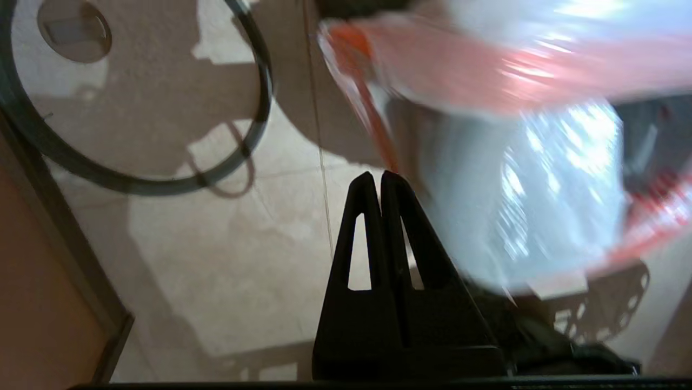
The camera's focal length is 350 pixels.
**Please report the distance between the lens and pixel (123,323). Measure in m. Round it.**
roughly 0.47 m

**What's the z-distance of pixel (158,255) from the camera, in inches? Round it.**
roughly 18 in

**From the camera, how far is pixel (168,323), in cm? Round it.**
roughly 50 cm

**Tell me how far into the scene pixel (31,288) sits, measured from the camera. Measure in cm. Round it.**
roughly 34 cm

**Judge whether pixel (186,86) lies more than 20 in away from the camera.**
nope

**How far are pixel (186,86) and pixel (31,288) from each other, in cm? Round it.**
roughly 25 cm

